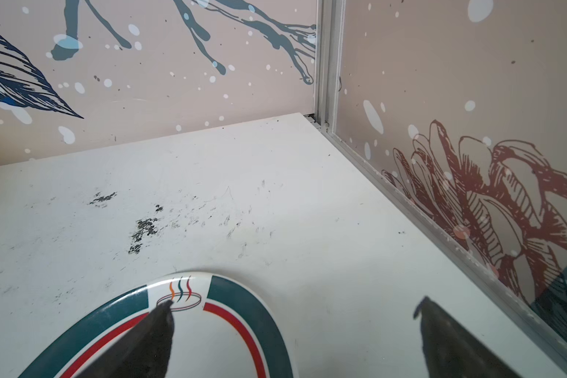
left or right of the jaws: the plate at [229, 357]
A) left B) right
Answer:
A)
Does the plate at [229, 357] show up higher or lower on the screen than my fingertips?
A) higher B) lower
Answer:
B)
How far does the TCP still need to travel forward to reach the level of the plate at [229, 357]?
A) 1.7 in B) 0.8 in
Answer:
A)
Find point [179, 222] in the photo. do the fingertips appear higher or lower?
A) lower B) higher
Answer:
A)
